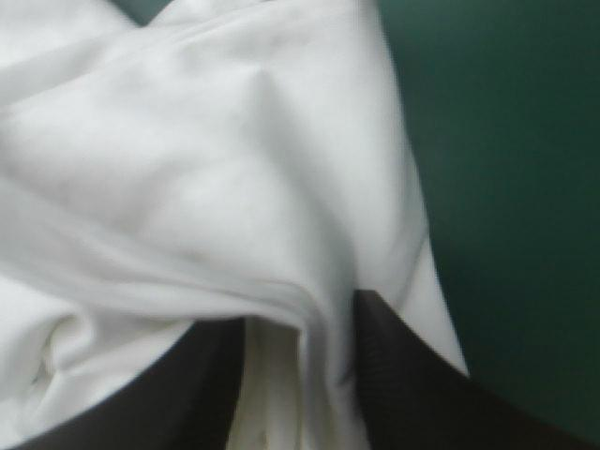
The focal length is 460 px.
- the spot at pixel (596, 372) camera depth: 170 mm.
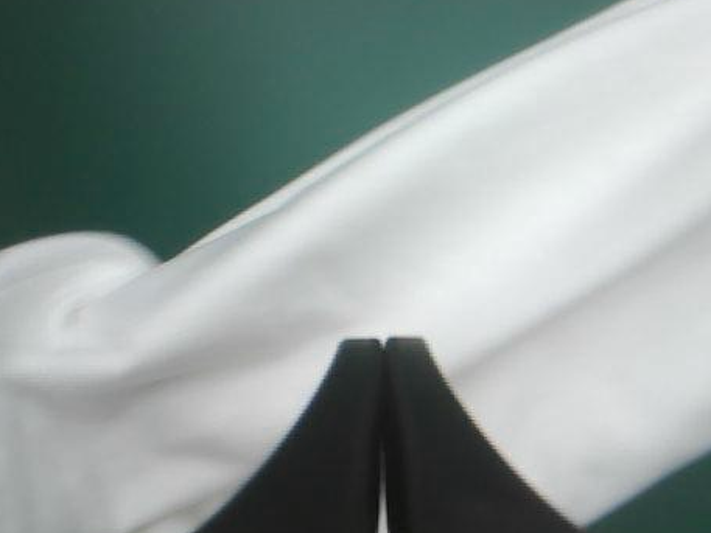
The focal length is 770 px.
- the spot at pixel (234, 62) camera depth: 254 mm.
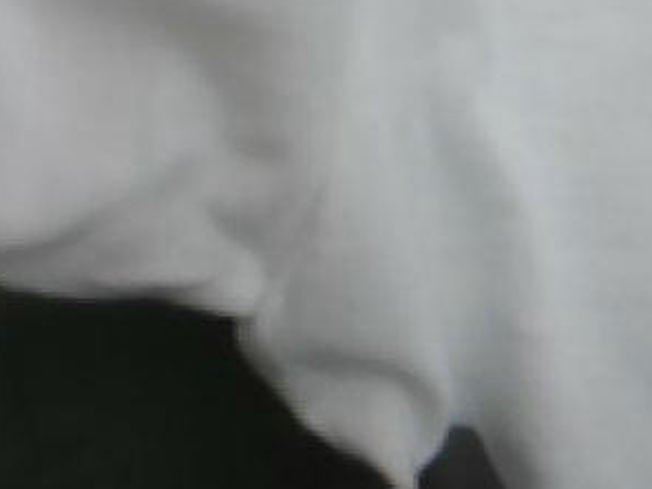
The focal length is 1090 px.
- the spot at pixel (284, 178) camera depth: 110 mm.
